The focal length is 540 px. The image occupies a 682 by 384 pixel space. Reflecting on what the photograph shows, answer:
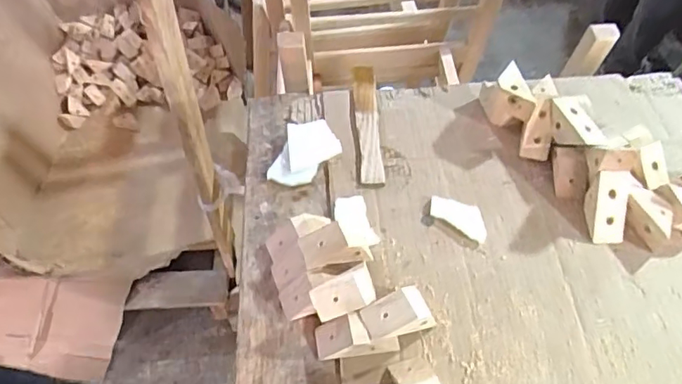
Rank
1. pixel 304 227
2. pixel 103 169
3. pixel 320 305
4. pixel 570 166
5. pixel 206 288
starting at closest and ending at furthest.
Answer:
1. pixel 320 305
2. pixel 304 227
3. pixel 570 166
4. pixel 206 288
5. pixel 103 169

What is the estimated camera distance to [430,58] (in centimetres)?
132.4

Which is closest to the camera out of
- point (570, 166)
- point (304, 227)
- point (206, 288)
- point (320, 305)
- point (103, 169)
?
point (320, 305)

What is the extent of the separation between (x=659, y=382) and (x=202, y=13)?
1.552 m

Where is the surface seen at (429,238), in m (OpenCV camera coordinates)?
(0.105, 0.055, 0.640)

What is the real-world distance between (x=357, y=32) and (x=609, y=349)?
1008mm

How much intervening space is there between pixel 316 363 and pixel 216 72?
132.6cm

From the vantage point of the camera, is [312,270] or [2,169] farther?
[2,169]

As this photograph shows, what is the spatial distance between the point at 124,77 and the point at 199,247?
2.138ft

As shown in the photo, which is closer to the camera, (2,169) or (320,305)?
(320,305)

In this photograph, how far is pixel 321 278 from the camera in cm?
57.7

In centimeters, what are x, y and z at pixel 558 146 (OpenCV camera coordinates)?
(27.8, -5.8, 69.1)

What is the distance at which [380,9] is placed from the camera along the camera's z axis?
1.284 m

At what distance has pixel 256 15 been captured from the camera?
1.346m

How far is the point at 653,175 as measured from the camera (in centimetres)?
65.4

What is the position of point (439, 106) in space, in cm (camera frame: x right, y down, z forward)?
(13.8, -12.0, 76.1)

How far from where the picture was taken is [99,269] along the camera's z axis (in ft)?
4.681

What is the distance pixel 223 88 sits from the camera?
171.7 cm

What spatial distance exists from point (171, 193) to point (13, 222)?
0.402m

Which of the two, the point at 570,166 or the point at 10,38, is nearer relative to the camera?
the point at 570,166

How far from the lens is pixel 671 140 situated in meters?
0.715

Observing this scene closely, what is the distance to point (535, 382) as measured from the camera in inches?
21.45
